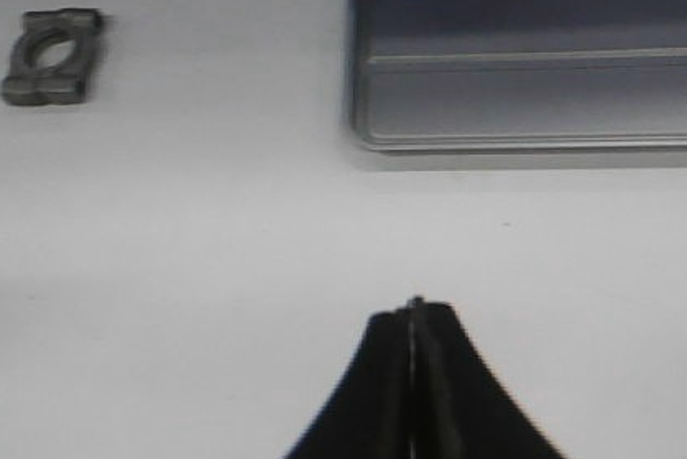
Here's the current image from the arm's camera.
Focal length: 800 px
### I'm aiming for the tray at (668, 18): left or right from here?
Right.

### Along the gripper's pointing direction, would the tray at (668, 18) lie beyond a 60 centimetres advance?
No.

